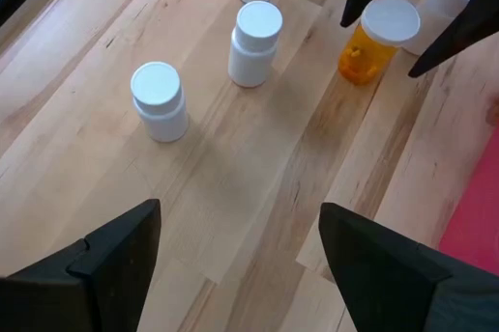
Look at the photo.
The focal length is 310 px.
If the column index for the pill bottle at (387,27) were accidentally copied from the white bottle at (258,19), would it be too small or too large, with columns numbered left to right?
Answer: Too small.
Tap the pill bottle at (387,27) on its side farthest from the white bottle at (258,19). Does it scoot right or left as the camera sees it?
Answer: Left.
